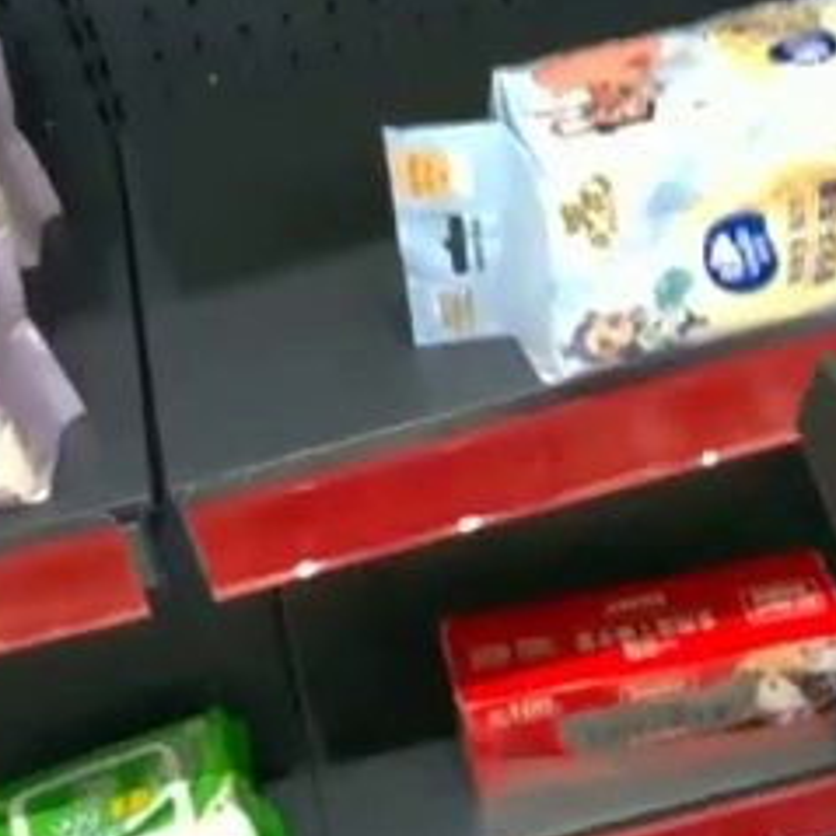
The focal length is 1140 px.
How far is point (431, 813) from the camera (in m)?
0.782
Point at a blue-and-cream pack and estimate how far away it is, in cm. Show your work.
Pixel: (816, 152)
Endpoints: (741, 12), (816, 310)
Size in pixels = sqrt((816 - 741)^2 + (310 - 12)^2) = 307 px
Real size: about 11.3 cm
Depth = focal length * real size / size in pixels = 1140 * 11.3 / 307 = 42.0 cm
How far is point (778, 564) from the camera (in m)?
0.709
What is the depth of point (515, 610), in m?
0.729
